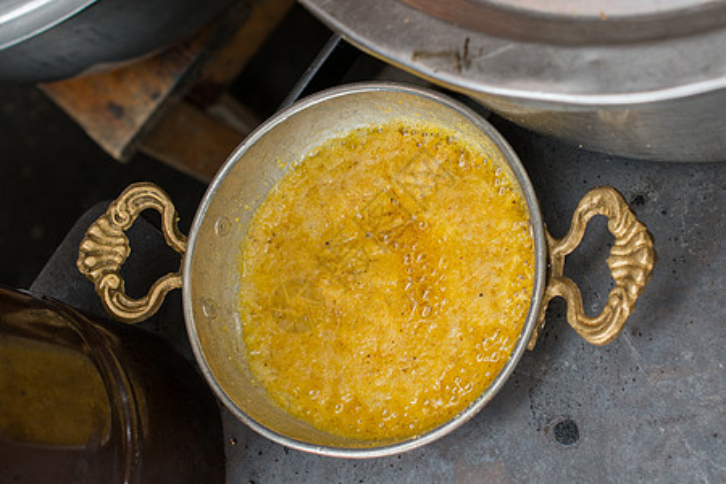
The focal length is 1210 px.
**Question:** Is the handle ornament at (618, 262) less than 15 inches away from where the picture was taken? Return a boolean.
**Answer:** False

**Question:** Along the camera's optical axis, how much farther is the aluminum pot at (252, 191) than pixel (442, 18)? Answer in inches. No need to be exact. Say it as you would aloud.
**Answer:** Six inches

**Question:** which is deeper the pot rim at (528, 321) or the wooden plank at (126, 95)
**Answer:** The wooden plank

**Question:** How far is the wooden plank at (126, 95) to the aluminum pot at (252, 191)? Answer in inches. No need to be exact. Say it as you would aloud.
**Answer:** Eight inches

**Question:** Report the depth value at the yellow curry. Answer in inches. No need to be exact. Say it as you would aloud.
**Answer:** Twenty-five inches

**Question:** Taking depth into account, what's the distance between the handle ornament at (618, 262) and the pot rim at (528, 321)? Answer in inches. No need to be exact. Say it as you would aloud.
**Answer:** Two inches

